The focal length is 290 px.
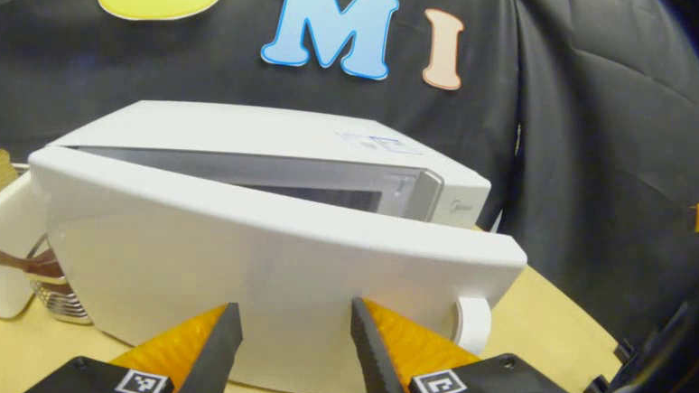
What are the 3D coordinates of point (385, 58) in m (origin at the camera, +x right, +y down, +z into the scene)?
(0.116, -0.436, 0.725)

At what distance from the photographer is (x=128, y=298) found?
16.1 centimetres

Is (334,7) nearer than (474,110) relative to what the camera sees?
Yes

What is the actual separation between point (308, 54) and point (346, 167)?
0.52 meters

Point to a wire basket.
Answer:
(58, 296)

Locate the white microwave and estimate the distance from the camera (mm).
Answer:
[297, 147], 250 mm

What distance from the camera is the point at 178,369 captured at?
0.231 feet

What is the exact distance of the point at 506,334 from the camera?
393 mm

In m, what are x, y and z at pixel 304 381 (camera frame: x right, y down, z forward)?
(-0.031, 0.194, 0.213)

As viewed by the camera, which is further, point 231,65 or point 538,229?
point 538,229

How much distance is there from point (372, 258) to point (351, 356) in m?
0.11

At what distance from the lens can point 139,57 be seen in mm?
408

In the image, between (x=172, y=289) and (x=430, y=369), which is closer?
(x=430, y=369)

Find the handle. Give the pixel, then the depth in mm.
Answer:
(473, 323), 142 mm

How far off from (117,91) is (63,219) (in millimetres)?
480

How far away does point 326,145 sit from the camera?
0.901 feet

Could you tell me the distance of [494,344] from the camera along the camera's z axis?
1.216ft

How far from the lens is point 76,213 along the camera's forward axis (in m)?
0.12

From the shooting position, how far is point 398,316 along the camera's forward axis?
0.13 m

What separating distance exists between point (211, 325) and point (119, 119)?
11.18 inches
